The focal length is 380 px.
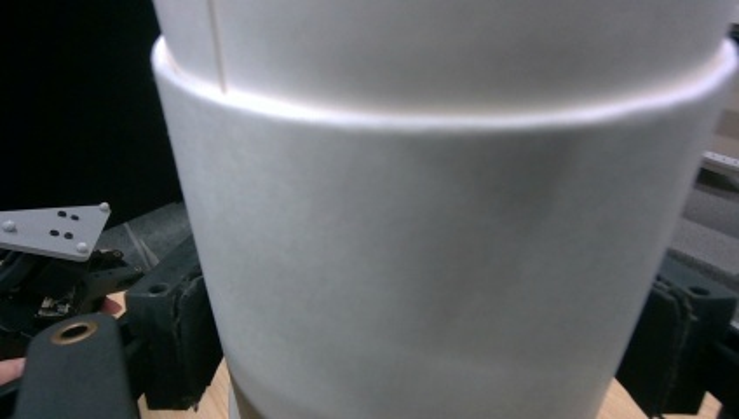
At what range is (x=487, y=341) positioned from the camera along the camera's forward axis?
5.0 centimetres

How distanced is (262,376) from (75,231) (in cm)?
25.6

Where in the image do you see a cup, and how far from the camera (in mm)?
[419,245], 42 mm

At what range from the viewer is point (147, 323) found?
65 millimetres

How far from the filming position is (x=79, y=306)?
265 millimetres

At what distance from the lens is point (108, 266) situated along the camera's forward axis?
0.305 meters

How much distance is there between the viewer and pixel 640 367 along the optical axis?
0.072 m

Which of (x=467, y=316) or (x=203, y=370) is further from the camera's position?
(x=203, y=370)

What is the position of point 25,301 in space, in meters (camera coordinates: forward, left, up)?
(0.231, 0.210, -0.056)

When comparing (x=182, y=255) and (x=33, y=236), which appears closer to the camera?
(x=182, y=255)

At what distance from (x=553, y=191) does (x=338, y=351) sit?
34 mm

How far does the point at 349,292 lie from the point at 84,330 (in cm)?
4.9

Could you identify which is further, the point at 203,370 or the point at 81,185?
the point at 81,185

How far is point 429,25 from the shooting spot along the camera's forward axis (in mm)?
33

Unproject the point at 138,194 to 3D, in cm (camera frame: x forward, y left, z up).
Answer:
(123.8, 75.5, 5.2)

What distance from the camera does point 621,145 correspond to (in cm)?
3.9

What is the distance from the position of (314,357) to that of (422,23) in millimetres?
44

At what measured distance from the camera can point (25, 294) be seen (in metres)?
0.230
